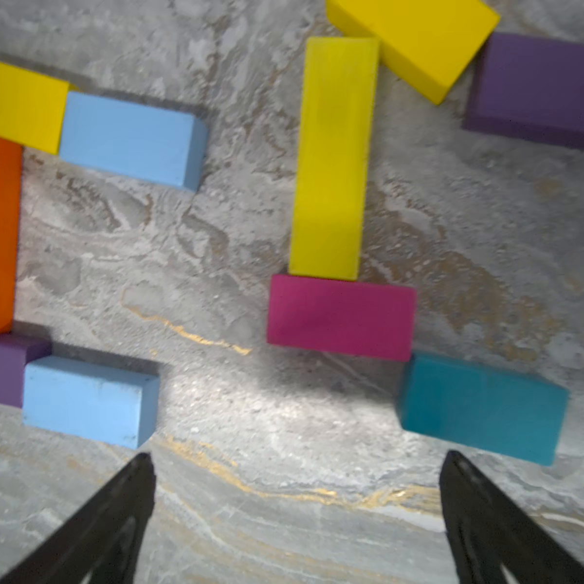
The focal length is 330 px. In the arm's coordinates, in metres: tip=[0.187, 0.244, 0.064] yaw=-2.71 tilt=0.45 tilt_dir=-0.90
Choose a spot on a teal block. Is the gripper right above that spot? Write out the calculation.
Teal block: at (482, 407)
Going straight down, the gripper lands at: (317, 397)
Offset right in the picture ~ 0.067 m
Offset up in the picture ~ 0.005 m (measured in the arm's xy plane; from this camera angle, the point appears below the landing spot)
Picture right, in the arm's axes = (cos(yaw), sin(yaw)) = (cos(-2.71), sin(-2.71)) = (-0.908, -0.418)
Picture up, in the arm's axes = (-sin(yaw), cos(yaw)) = (0.418, -0.908)
Move = offset right * picture right + offset up * picture up = 0.067 * (-0.908, -0.418) + 0.005 * (0.418, -0.908) = (-0.059, -0.033) m
Target = tip + move = (0.187, 0.244) + (-0.059, -0.033) = (0.128, 0.211) m
Length of the move = sqrt((-0.059)**2 + (-0.033)**2) = 0.068 m
Lined up (within 0.02 m)? 0.068 >= 0.02, so no
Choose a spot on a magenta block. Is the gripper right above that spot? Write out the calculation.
Magenta block: at (341, 315)
Going straight down, the gripper lands at: (317, 397)
Offset right in the picture ~ 0.010 m
Offset up in the picture ~ 0.039 m
Picture right, in the arm's axes = (cos(yaw), sin(yaw)) = (cos(-2.71), sin(-2.71)) = (-0.908, -0.418)
Picture up, in the arm's axes = (-sin(yaw), cos(yaw)) = (0.418, -0.908)
Move = offset right * picture right + offset up * picture up = 0.010 * (-0.908, -0.418) + 0.039 * (0.418, -0.908) = (0.007, -0.040) m
Target = tip + move = (0.187, 0.244) + (0.007, -0.040) = (0.194, 0.204) m
Length of the move = sqrt(0.007**2 + (-0.040)**2) = 0.041 m
Lined up (within 0.02 m)? 0.041 >= 0.02, so no
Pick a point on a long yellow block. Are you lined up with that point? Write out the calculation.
Long yellow block: at (331, 157)
Going straight down, the gripper lands at: (317, 397)
Offset right in the picture ~ 0.006 m
Offset up in the picture ~ 0.099 m
Picture right, in the arm's axes = (cos(yaw), sin(yaw)) = (cos(-2.71), sin(-2.71)) = (-0.908, -0.418)
Picture up, in the arm's axes = (-sin(yaw), cos(yaw)) = (0.418, -0.908)
Move = offset right * picture right + offset up * picture up = 0.006 * (-0.908, -0.418) + 0.099 * (0.418, -0.908) = (0.036, -0.092) m
Target = tip + move = (0.187, 0.244) + (0.036, -0.092) = (0.223, 0.152) m
Length of the move = sqrt(0.036**2 + (-0.092)**2) = 0.099 m
Lined up (within 0.02 m)? 0.099 >= 0.02, so no
